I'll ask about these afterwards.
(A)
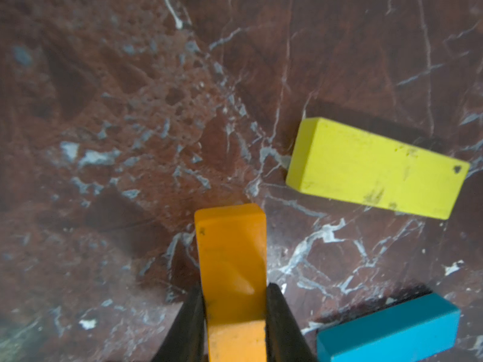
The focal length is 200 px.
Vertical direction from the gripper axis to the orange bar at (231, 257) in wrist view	up
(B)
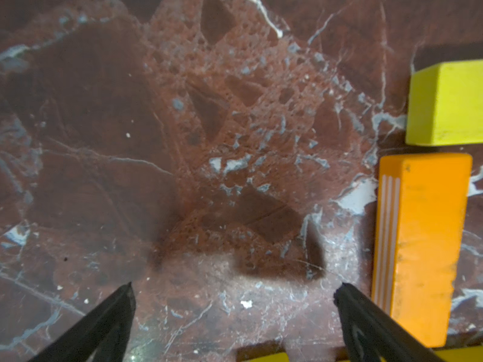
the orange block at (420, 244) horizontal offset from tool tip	8 cm right
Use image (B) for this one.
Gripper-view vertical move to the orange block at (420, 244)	up
